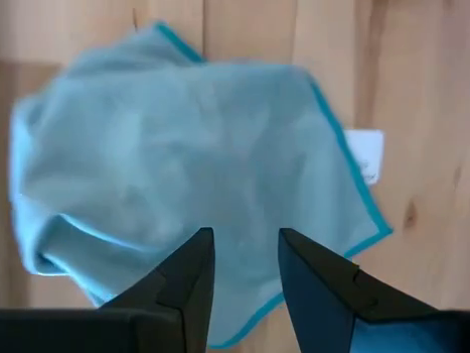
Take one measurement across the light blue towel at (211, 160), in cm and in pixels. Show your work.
Real size ≈ 19.9 cm
Edges: (53, 275), (316, 86)
Size in pixels = sqrt((316 - 53)^2 + (275 - 86)^2) = 324 px
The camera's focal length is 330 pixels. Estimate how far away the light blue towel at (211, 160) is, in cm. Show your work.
Depth = focal length * real size / size in pixels = 330 * 19.9 / 324 = 20.3 cm
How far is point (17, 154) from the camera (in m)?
0.193
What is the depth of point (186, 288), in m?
0.066
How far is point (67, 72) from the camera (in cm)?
18.8
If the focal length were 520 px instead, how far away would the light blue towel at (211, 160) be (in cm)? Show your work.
Depth = focal length * real size / size in pixels = 520 * 19.9 / 324 = 31.9 cm
